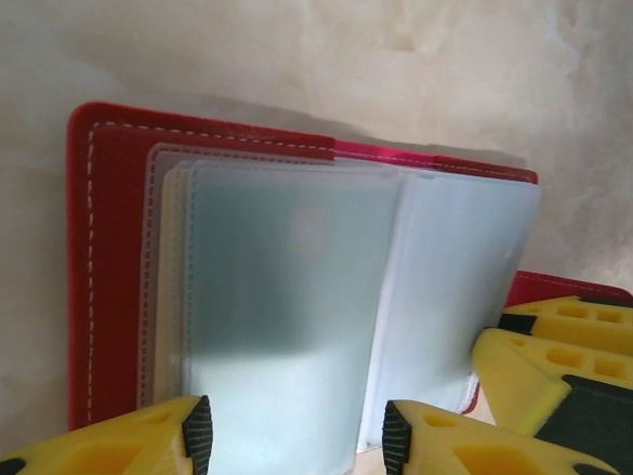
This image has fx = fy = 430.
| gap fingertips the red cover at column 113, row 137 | 69 millimetres |
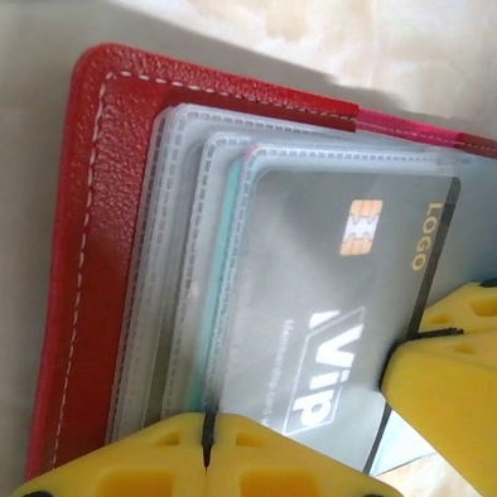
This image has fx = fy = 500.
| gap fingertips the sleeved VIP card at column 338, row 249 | 44 millimetres |
